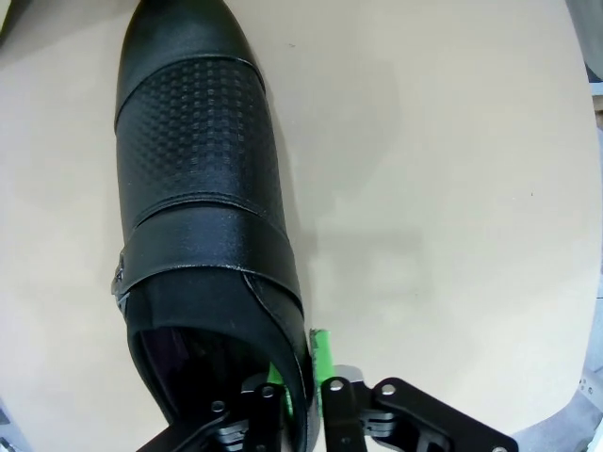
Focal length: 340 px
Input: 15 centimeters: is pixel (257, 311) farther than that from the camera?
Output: Nope.
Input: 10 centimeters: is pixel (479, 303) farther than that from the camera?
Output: Yep.
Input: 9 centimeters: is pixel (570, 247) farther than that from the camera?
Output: Yep.
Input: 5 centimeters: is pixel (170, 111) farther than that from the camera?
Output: Yep.
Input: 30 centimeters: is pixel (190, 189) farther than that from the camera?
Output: Nope.
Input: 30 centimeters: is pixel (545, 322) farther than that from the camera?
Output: Nope.
